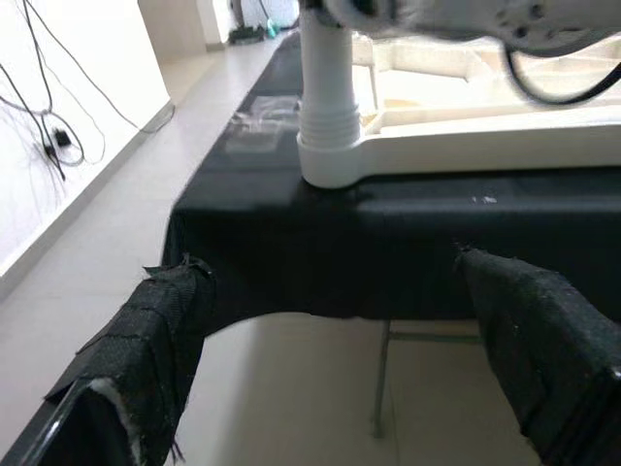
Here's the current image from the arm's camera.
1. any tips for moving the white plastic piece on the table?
get a firm hold on it and lift slowly so it doesn't tip or drag the black cover along.
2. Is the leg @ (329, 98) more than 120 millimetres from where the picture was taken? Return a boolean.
True
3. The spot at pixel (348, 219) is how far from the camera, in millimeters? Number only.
303
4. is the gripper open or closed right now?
it's open
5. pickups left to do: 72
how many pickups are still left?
72 pickups
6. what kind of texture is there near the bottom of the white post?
ridged rings around it
